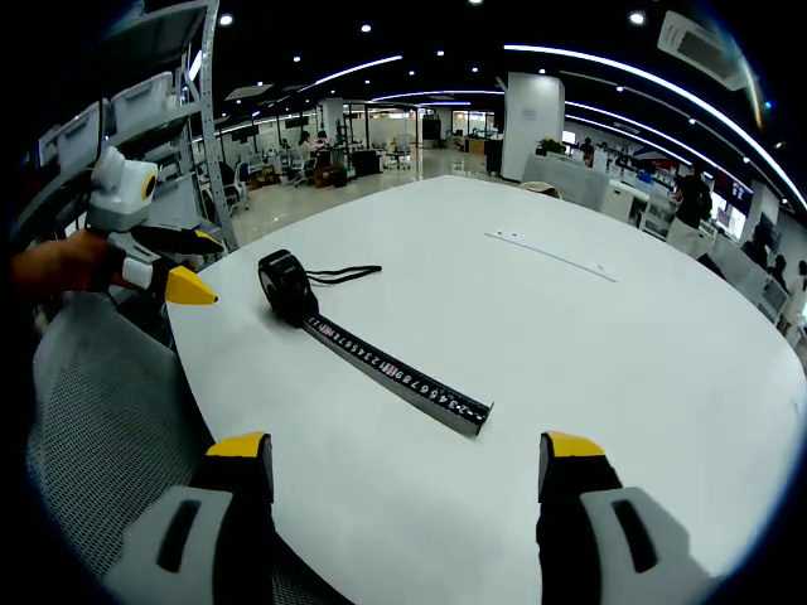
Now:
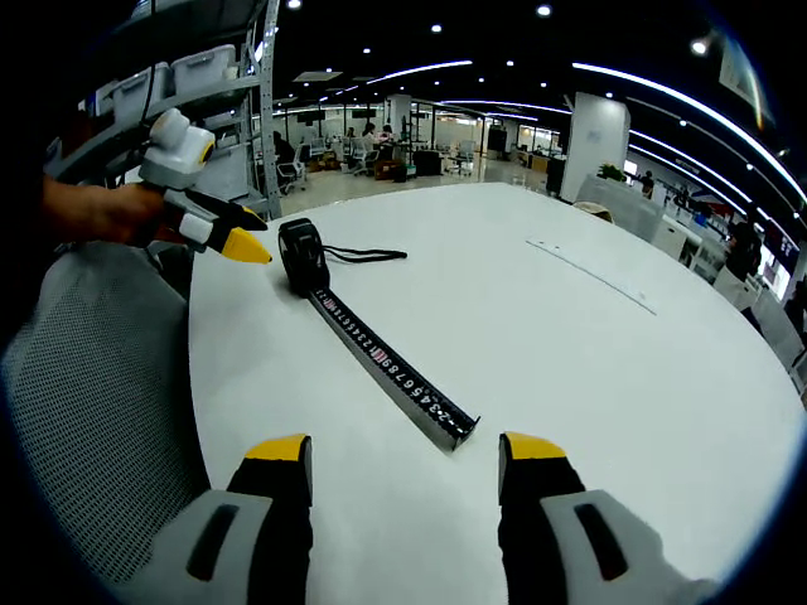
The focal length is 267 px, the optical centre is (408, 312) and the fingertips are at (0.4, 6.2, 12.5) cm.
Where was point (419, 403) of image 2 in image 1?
[439, 404]
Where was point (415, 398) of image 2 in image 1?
[434, 400]
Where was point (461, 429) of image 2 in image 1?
[480, 416]
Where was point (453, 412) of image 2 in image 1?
[469, 404]
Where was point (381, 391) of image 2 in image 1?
[401, 400]
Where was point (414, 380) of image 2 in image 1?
[428, 384]
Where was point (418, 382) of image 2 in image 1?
[432, 386]
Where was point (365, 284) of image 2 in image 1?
[352, 303]
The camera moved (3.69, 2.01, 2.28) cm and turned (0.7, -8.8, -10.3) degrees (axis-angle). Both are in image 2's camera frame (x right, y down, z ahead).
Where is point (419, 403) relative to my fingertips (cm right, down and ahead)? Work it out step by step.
In image 1: (439, 404)
Lens distortion: small
Corrected for the turn = (439, 404) rotated by (-0.7, 8.8, 10.3) degrees = (464, 418)
Disparity in x = 464 - 419 = 45 px
Pixels from centre = 464 - 408 = 56 px
Depth = (focal length * move right - pixels from centre * move ahead) / disparity = (267 * 3.69 - 56 * 2.28) / 45 = (985.23 - 127.68) / 45 = 857.55 / 45 = 19.1 cm
Right of the camera ≈ 0.8 cm
Down from the camera ≈ 6.8 cm
From the fingertips = (right, down, depth) - fingertips = (0.8, 6.8, 19.1) - (0.4, 6.2, 12.5) = (0.4, 0.6, 6.6) cm
Is that point where the fingertips would close? no
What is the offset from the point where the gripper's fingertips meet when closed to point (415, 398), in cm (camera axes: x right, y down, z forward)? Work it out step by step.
In image 1: (434, 400)
Lens distortion: small
Corrected for the turn = (434, 400) rotated by (-0.7, 8.8, 10.3) degrees = (459, 413)
Disparity in x = 459 - 415 = 44 px
Pixels from centre = 459 - 408 = 51 px
Depth = (focal length * move right - pixels from centre * move ahead) / disparity = (267 * 3.69 - 51 * 2.28) / 44 = (985.23 - 116.28) / 44 = 868.95 / 44 = 19.7 cm
Right of the camera ≈ 0.6 cm
Down from the camera ≈ 6.6 cm
From the fingertips = (right, down, depth) - fingertips = (0.6, 6.6, 19.7) - (0.4, 6.2, 12.5) = (0.2, 0.4, 7.2) cm
Is that point where the fingertips would close? no
